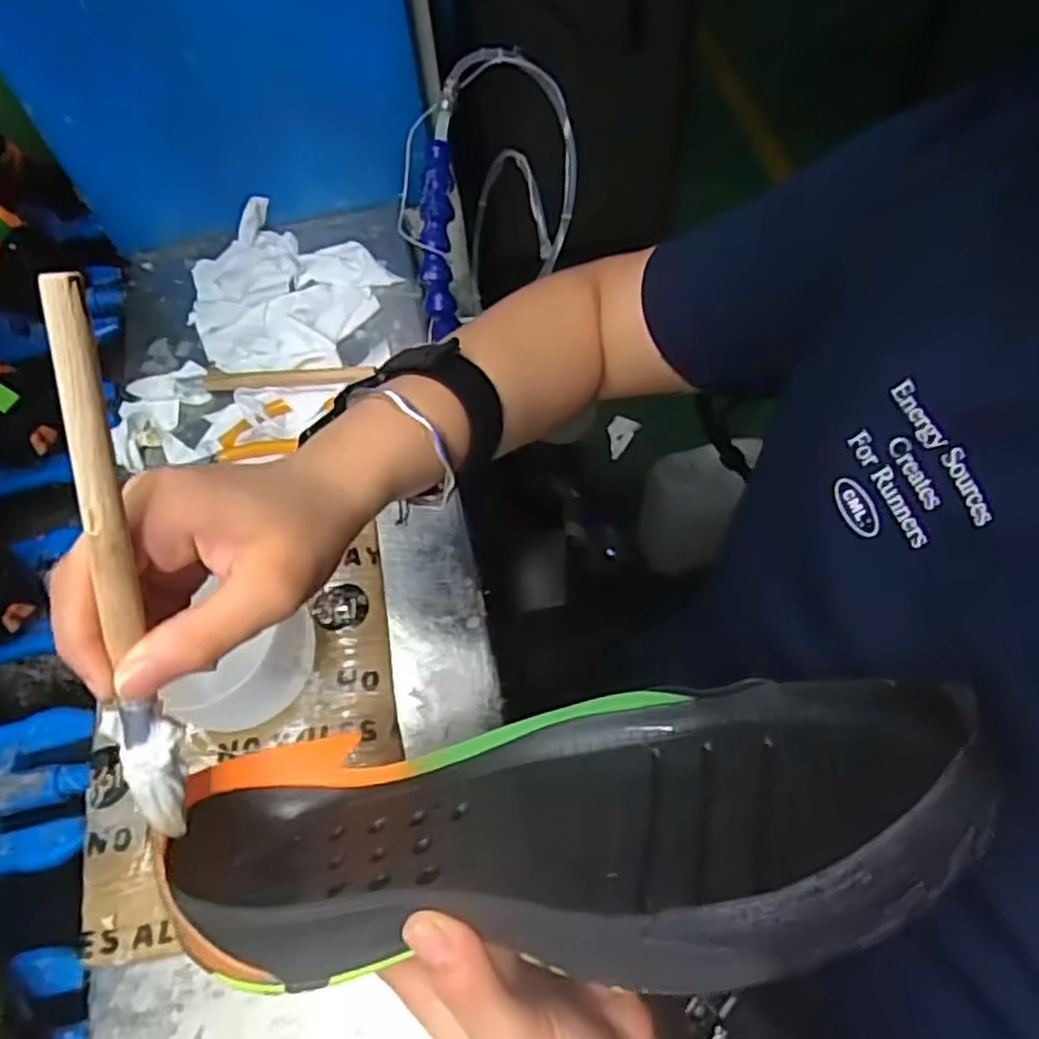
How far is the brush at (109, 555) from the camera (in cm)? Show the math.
Opposite edges: (67, 272), (168, 838)
Real size across the line of sight ≈ 17.3 cm
Apparent size = √((168 - 67)² + (838 - 272)²) = 575 px
Focal length ≈ 750 px
Depth = focal length · real size / apparent size = 750 · 17.3 / 575 = 22.6 cm
